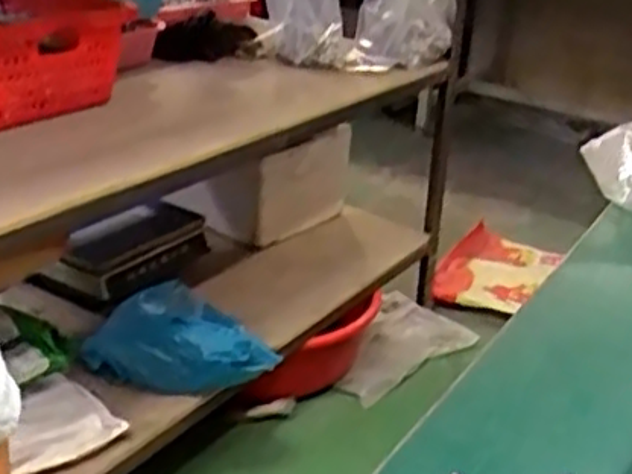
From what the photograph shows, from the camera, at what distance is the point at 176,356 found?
4.202ft

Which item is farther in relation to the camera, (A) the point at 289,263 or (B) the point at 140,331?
(A) the point at 289,263

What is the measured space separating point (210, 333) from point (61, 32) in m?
0.51

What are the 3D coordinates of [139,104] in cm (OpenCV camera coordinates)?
(-29.5, -22.2, 145.6)

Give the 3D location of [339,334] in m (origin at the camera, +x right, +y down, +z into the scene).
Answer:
(0.046, 0.190, 1.683)

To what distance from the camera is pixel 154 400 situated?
4.168ft

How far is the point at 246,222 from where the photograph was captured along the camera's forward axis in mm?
1777

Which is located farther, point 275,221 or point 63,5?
point 275,221

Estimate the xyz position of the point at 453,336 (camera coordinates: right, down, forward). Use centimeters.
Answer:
(28.6, 20.7, 180.2)

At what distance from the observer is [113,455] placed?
122.8cm

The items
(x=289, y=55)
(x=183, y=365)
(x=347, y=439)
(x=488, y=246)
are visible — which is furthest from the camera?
(x=488, y=246)

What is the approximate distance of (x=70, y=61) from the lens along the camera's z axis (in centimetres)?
133.3

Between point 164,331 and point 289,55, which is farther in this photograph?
point 289,55

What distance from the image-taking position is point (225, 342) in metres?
1.28

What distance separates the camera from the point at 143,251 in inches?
62.03

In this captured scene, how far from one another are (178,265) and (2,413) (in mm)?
1283

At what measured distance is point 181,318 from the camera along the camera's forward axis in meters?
1.32

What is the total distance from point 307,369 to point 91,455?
0.52 m

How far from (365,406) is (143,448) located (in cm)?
50.6

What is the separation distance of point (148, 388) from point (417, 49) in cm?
81.9

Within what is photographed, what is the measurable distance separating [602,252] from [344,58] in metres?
1.07

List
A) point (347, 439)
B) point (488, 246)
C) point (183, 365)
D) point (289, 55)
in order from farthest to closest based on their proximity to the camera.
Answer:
point (488, 246)
point (289, 55)
point (347, 439)
point (183, 365)

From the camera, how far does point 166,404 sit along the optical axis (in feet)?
4.06
